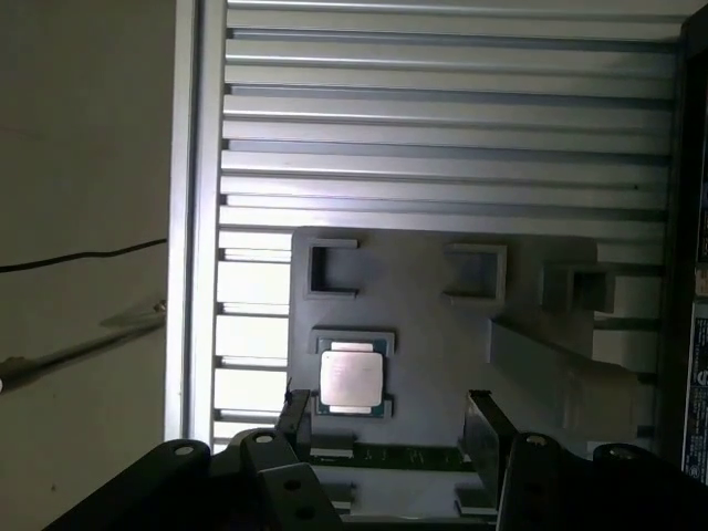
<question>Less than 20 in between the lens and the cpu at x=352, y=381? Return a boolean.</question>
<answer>True</answer>
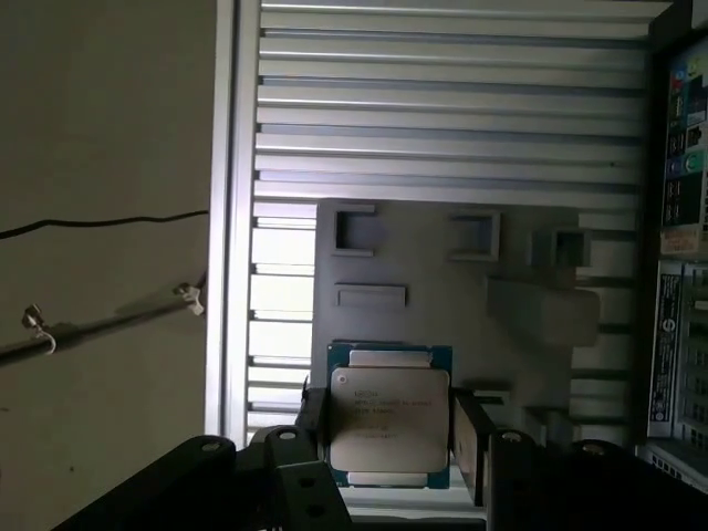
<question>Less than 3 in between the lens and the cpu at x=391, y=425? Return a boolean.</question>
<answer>False</answer>
